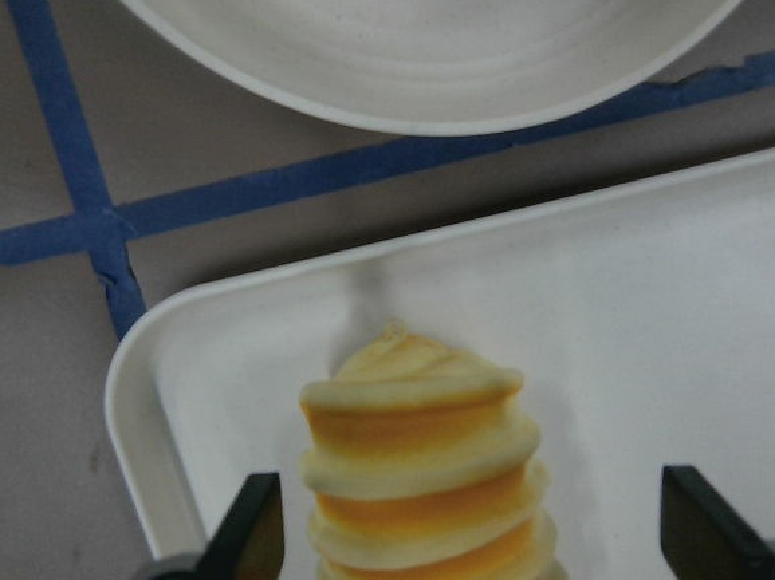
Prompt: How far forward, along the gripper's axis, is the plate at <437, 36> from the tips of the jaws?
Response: Around 1.6 centimetres.

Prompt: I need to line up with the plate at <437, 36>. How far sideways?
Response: 0.7 centimetres left.

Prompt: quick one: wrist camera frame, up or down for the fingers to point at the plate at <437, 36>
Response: Up.

